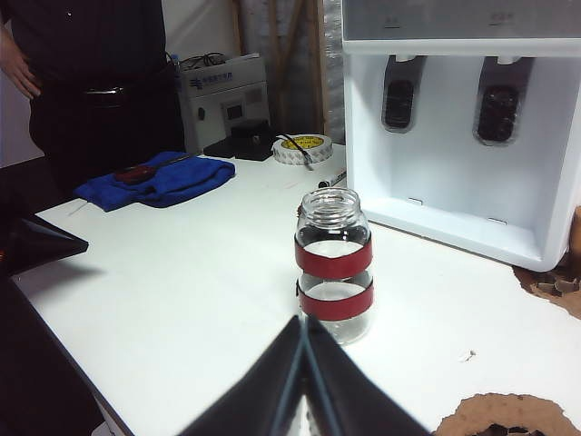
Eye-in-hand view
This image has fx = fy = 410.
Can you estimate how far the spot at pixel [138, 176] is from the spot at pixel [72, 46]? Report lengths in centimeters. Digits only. 32.7
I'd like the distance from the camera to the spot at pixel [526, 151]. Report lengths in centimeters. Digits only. 41.5
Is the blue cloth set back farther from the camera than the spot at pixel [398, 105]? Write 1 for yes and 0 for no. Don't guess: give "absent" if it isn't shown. 1
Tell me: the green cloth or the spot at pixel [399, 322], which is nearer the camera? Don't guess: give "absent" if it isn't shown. absent
